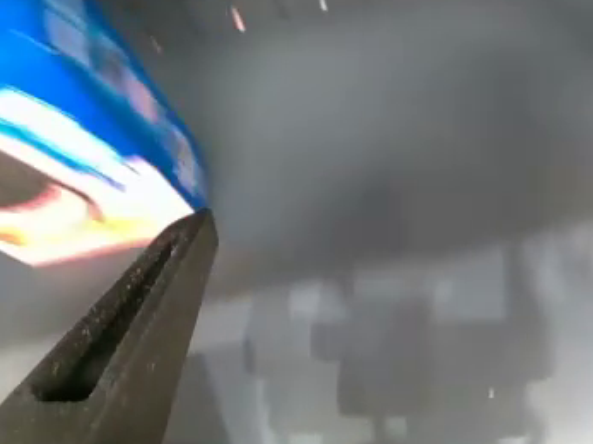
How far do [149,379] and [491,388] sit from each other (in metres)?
0.186

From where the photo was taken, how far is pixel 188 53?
14.30 inches

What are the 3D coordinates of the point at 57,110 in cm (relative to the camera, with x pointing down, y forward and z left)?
(-3.8, 21.3, 8.1)

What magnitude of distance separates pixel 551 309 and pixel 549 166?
0.078 metres

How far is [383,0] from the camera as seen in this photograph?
0.349 meters

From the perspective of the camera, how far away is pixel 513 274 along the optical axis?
0.258 metres

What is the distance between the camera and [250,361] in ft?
0.888

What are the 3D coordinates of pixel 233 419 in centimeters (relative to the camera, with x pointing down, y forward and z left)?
(9.2, 26.1, 2.8)

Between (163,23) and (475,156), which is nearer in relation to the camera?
(475,156)

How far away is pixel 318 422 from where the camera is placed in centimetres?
25.1

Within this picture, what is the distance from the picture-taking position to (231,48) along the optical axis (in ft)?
1.176

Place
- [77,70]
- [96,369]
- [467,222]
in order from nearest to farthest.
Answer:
[96,369], [77,70], [467,222]

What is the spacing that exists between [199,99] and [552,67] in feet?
0.669

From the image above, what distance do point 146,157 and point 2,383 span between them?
0.144m

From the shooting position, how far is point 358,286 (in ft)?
0.899

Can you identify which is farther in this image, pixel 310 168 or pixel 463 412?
pixel 310 168

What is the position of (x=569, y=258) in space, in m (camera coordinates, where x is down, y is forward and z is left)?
(0.017, 0.254, -0.133)

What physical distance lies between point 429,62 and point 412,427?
0.203m

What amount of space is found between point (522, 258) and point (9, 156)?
223 mm

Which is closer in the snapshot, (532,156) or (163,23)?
(532,156)

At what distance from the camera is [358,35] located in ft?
1.122

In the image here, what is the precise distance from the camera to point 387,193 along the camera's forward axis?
0.291 meters

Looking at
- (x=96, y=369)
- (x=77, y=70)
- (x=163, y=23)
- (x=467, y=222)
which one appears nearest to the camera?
(x=96, y=369)
